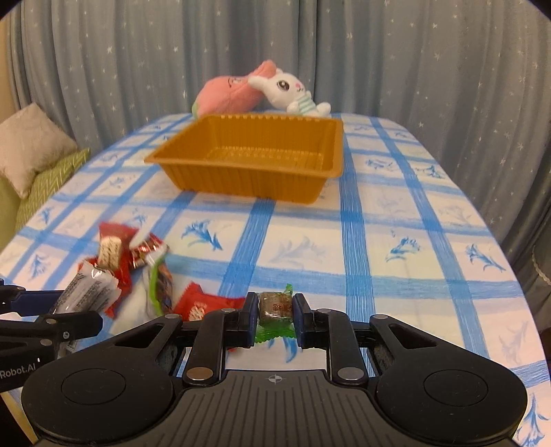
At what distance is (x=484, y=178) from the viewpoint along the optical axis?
0.795m

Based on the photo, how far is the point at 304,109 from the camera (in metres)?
0.520

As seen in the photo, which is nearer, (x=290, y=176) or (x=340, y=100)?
(x=290, y=176)

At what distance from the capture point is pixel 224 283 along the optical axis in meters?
0.239

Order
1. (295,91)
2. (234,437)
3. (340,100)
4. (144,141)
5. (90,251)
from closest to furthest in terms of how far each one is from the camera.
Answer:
(234,437) → (90,251) → (295,91) → (144,141) → (340,100)

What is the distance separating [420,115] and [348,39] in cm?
35.6

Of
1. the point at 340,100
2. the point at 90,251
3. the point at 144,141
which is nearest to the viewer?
the point at 90,251

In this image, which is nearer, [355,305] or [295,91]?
[355,305]

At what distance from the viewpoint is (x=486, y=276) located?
0.738ft

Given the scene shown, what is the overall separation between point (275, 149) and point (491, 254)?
15.65 inches

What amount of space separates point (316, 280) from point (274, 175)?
5.25 inches

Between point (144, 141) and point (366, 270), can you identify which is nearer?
point (366, 270)

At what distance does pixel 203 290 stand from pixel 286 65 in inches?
27.64

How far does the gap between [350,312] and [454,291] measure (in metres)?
0.121

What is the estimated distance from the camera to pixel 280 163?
42.2cm

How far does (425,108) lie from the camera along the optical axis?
676 mm

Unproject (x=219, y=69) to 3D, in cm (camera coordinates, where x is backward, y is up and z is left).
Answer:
(-72.3, 57.2, 19.0)

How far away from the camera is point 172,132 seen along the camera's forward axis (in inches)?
23.92

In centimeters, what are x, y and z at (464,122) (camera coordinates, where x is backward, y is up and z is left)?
(-69.4, 42.8, -70.2)

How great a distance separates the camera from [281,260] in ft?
0.858

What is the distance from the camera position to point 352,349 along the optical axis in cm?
6.7

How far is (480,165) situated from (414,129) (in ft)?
1.228

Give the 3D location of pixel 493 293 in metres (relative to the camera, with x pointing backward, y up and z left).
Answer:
(-0.206, -0.062, -0.243)
